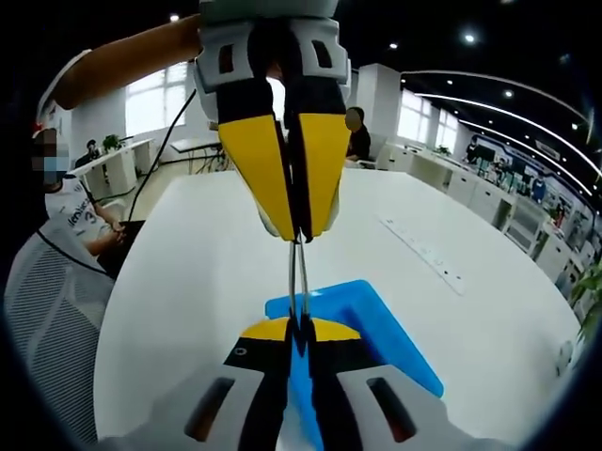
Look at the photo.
**what depth is the point at (x=150, y=187) at
(in feet) A rough figure will do. Leave out the unit.**
8

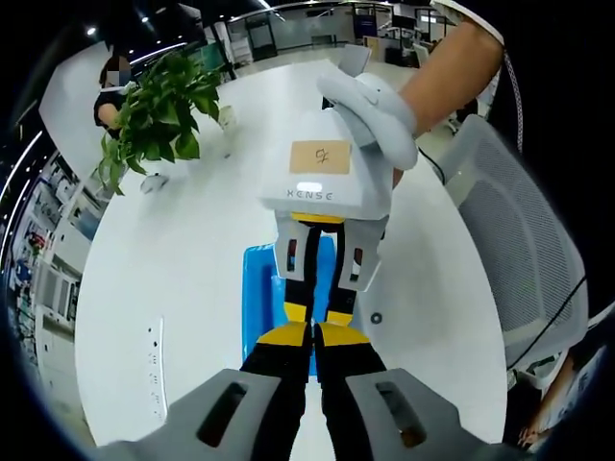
**what depth is the white table seen at (x=173, y=250) at
(in feet) A rough figure will do. Leave out the unit.**
1

